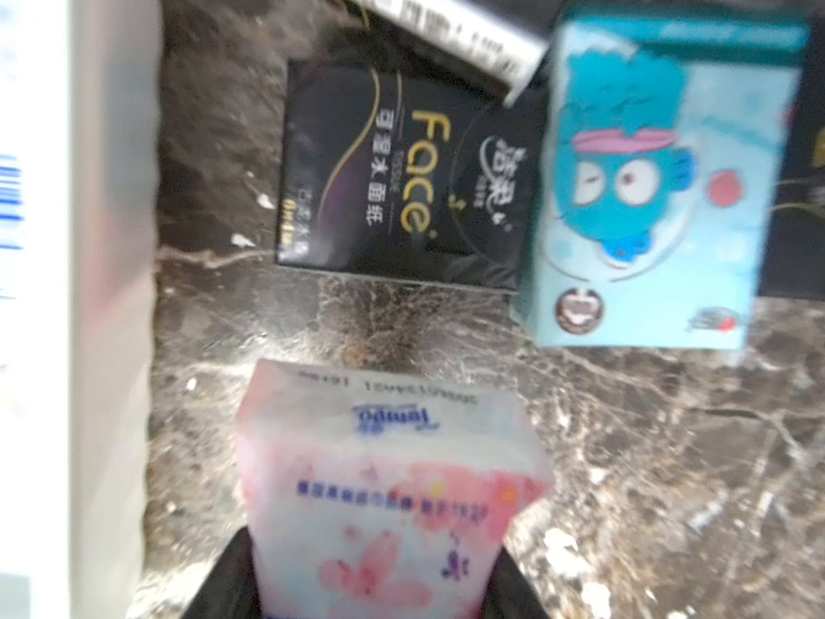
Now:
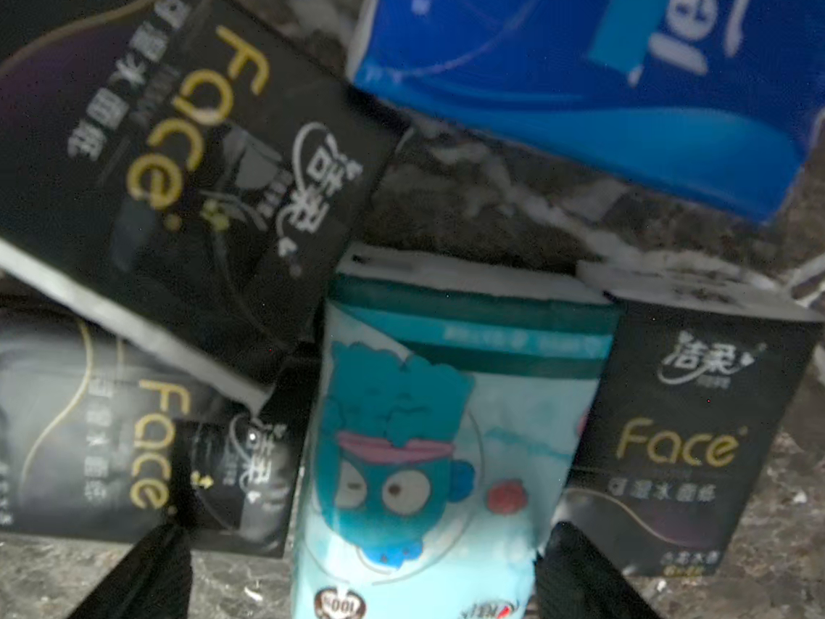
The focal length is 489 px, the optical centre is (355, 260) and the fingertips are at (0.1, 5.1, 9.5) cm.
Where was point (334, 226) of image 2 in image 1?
out of view
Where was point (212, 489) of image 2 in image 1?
[465, 212]
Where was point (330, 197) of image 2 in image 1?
out of view
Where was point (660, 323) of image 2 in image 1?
out of view
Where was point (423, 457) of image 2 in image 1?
[651, 146]
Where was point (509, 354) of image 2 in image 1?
[718, 47]
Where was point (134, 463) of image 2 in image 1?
[405, 188]
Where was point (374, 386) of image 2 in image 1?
[606, 83]
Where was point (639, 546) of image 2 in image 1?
out of view
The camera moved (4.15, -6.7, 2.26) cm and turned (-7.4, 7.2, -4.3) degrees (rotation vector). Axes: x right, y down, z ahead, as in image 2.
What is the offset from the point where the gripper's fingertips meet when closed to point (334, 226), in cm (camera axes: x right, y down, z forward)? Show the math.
Same point in image 1: out of view, so can't triangulate
Depth by eye: about 7.6 cm
Right of the camera = (x - centre x) * depth / focal length = (334 - 355) * 7.6 / 489 = -0.3 cm
Down from the camera = (y - centre y) * depth / focal length = (226 - 260) * 7.6 / 489 = -0.5 cm
Offset = (right, down, depth) - fingertips = (-0.3, -0.5, 7.6) - (0.1, 5.1, 9.5) = (-0.4, -5.6, -1.9) cm
Between the fingers? no
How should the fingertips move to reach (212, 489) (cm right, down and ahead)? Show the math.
Same point in image 1: (465, 212)
Lens distortion: small
With the camera's turn undone = (465, 212) rotated by (7.4, -7.2, 4.3) degrees = (409, 155)
Disparity in y = 155 - 489 = -334 px
Pixels from centre = 155 - 260 = -105 px
Depth = (focal length * move down - pixels from centre * move ahead) / disparity = (489 * (-6.7) - (-105) * 2.26) / (-334) = (-3276.3 - (-237.3)) / (-334) = -3039 / (-334) = 9.1 cm
Right of the camera: about -2.7 cm
Down from the camera: about 4.0 cm
Offset = (right, down, depth) - fingertips = (-2.7, 4.0, 9.1) - (0.1, 5.1, 9.5) = (-2.8, -1.1, -0.4) cm
Between the fingers? maybe
